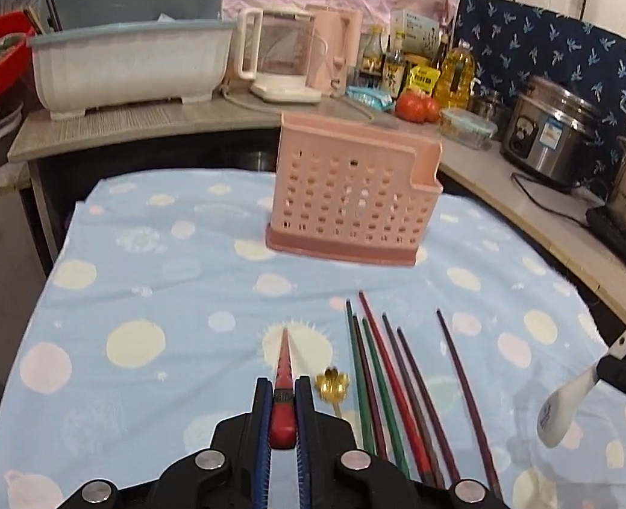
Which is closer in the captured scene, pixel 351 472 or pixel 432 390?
pixel 351 472

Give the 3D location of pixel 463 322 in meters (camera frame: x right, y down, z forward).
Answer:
(0.165, 0.071, 0.377)

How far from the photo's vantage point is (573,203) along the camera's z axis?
30.51 inches

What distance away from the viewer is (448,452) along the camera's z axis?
0.799ft

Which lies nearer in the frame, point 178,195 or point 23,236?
point 178,195

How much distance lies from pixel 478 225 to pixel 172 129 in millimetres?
543

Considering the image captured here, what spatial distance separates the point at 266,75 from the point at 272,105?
99 millimetres

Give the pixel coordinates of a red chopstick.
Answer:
(284, 383)

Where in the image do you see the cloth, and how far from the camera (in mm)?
(162, 274), 352 mm

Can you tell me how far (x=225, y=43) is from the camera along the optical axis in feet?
2.067

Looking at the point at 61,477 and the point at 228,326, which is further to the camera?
the point at 228,326

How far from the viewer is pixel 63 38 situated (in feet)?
1.441

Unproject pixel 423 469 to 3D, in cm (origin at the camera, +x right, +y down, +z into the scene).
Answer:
(8.4, 15.3, 22.9)

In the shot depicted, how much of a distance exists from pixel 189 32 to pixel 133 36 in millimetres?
103

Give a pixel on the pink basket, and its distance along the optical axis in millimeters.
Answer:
(352, 196), 386 millimeters

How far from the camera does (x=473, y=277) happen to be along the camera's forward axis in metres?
0.453

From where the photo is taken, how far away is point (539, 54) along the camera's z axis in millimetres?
933

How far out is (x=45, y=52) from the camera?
44.7 cm

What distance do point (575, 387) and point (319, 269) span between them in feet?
0.932

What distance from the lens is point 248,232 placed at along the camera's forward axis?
17.29 inches
